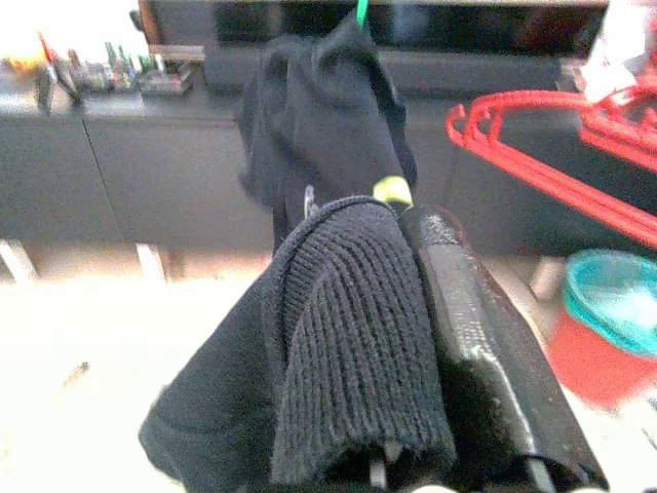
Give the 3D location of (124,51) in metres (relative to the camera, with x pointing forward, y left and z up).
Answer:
(0.996, 0.491, 0.458)

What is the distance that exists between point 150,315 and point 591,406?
42.34 inches

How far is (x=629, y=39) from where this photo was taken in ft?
2.89

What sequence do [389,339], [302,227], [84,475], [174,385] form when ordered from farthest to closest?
[84,475], [174,385], [302,227], [389,339]

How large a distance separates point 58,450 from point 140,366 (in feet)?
0.70

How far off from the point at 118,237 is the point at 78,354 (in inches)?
11.93

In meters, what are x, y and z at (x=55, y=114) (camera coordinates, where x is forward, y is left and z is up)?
(0.791, 0.521, 0.243)

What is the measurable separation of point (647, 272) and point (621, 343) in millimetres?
236

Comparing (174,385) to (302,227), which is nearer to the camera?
(302,227)

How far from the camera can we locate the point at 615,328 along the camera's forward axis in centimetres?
76.2

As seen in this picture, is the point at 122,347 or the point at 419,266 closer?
the point at 419,266

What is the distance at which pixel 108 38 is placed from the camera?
3.406 ft

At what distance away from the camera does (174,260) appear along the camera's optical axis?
1.26 metres

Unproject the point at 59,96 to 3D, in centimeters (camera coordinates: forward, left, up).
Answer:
(82.8, 54.0, 29.2)

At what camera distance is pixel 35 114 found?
0.79m

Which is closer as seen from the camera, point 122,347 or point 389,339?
point 389,339

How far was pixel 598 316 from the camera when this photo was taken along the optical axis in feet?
2.57

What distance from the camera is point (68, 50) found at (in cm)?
101.6

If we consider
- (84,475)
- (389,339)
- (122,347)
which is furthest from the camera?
(122,347)

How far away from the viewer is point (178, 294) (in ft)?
3.79

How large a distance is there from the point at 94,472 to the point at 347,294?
95.1 cm

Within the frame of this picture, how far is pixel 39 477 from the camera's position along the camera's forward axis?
30.55 inches

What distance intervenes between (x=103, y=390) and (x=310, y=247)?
1031 millimetres
